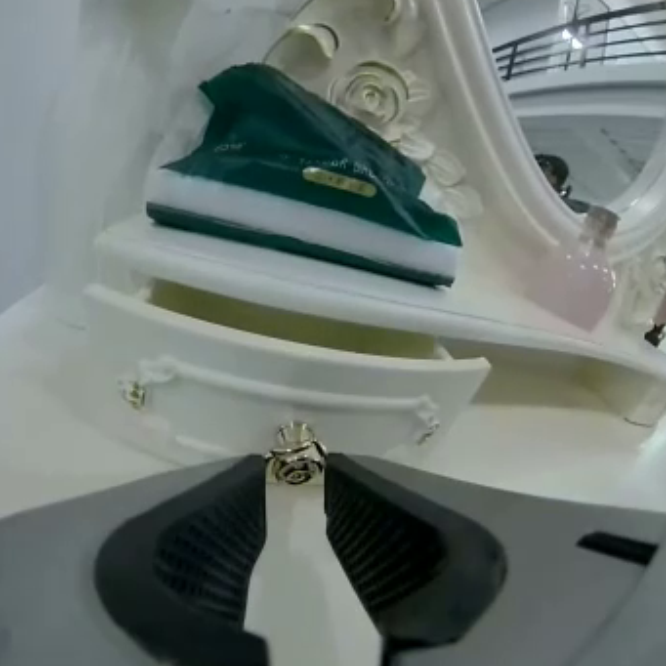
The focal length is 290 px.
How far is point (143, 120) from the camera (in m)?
0.144
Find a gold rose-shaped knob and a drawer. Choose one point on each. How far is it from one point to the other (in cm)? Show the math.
Gold rose-shaped knob: at (299, 457), depth ≈ 10.5 cm
Drawer: at (186, 389), depth ≈ 10.4 cm
Gap in the image plane ≈ 5.0 cm
Depth gap = 10.5 - 10.4 = 0.1 cm
Distance = √(gap in the image plane² + depth gap²) = √(5.0² + 0.1²) = 5.0 cm
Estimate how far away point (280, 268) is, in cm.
12.4
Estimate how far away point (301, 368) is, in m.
0.099
